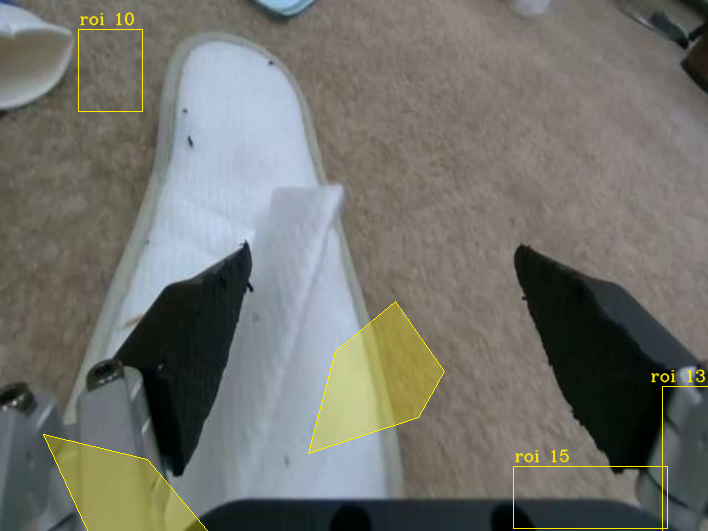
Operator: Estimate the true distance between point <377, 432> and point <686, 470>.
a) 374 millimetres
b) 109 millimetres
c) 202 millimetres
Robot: b
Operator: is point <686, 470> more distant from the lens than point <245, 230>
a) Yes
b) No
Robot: b
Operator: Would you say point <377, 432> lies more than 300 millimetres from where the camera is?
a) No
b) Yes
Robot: a
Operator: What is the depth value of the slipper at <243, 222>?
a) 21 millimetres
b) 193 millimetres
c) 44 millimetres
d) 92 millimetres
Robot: b
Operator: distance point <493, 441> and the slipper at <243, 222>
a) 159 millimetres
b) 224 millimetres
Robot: a
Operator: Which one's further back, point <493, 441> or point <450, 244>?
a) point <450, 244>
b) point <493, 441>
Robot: a
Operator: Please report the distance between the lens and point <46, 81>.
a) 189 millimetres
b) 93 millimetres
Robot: a
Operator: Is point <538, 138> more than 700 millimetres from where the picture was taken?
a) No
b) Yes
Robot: a
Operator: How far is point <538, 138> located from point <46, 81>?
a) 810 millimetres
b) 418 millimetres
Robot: b
